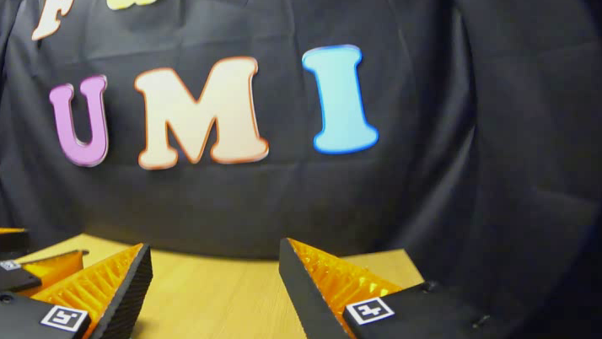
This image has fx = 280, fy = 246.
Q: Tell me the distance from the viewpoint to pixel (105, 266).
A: 10cm
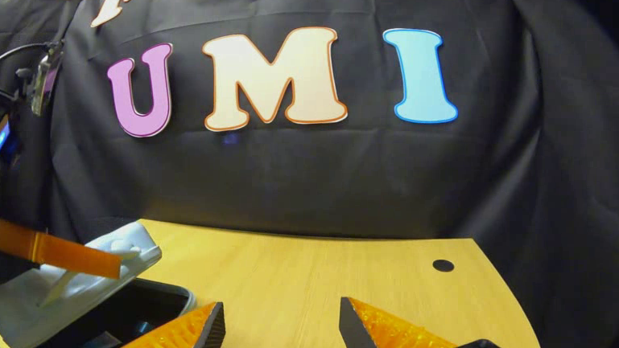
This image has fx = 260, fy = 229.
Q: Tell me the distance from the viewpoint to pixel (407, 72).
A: 61cm
